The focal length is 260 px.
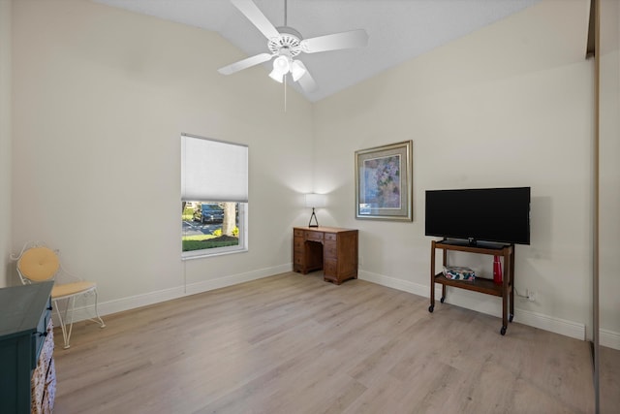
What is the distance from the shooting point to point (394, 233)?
3707 mm

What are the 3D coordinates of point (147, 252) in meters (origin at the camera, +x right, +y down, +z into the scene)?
(-1.98, 0.56, 3.14)

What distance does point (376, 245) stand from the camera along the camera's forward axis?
396cm

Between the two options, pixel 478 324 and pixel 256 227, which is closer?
pixel 478 324

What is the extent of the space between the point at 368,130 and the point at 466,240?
2105 mm

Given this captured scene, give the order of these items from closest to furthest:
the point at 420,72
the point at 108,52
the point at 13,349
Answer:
the point at 13,349
the point at 108,52
the point at 420,72

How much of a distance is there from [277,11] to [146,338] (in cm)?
387

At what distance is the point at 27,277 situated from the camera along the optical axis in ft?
7.57

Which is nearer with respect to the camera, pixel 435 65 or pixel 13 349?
pixel 13 349

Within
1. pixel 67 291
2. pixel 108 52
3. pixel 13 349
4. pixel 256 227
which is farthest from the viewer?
pixel 256 227

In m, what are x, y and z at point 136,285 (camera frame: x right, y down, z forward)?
(-2.07, 0.93, 3.06)

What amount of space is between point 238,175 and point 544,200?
147 inches

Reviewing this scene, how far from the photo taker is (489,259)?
112 inches

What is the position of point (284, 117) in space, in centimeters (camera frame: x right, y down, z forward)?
(-45, -157, 455)

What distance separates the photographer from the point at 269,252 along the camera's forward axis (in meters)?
4.37

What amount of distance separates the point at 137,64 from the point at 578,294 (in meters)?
5.18

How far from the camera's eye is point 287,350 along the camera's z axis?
218cm

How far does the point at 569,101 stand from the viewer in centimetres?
238

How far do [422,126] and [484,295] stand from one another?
216 centimetres

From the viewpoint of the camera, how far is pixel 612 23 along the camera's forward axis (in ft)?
4.03

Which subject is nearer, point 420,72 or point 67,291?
point 67,291

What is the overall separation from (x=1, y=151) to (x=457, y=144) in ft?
14.4

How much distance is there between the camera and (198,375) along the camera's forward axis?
187cm
